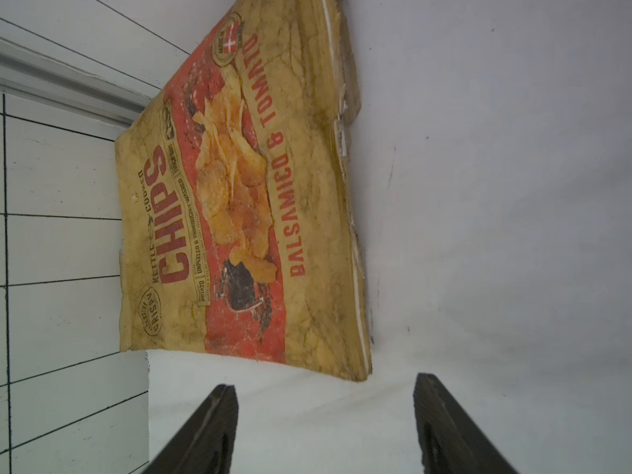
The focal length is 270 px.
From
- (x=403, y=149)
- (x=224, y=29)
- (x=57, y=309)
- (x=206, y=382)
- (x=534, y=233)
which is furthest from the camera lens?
(x=57, y=309)

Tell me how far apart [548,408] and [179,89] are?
0.827 feet

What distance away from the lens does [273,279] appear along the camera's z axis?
0.158 metres

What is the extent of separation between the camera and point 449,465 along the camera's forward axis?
7.0 cm

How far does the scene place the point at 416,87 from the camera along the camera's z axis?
11.6 centimetres

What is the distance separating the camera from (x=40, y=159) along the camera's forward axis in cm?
25.2

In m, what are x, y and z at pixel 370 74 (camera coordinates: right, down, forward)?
(0.025, -0.070, 0.126)

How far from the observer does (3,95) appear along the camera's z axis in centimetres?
22.4

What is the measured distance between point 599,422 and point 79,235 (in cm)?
39.9

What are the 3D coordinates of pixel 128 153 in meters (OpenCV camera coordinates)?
(-0.187, -0.078, 0.263)

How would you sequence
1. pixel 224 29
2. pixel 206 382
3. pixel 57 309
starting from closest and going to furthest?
pixel 224 29, pixel 206 382, pixel 57 309

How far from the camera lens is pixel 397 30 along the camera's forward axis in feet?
0.395

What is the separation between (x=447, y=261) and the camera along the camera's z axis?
11.1 centimetres

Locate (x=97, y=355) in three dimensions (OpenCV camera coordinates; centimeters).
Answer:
(-24.7, 12.5, 29.5)

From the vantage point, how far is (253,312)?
0.168 metres

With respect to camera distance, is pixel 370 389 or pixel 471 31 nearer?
pixel 471 31

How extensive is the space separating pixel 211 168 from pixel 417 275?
14.4 cm

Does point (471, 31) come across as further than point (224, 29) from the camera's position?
No

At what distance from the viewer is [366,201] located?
0.129 meters

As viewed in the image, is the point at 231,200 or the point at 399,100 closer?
the point at 399,100

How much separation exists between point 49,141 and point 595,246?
0.396 meters

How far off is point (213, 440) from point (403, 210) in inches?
4.03

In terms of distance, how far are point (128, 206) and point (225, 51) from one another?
0.198m
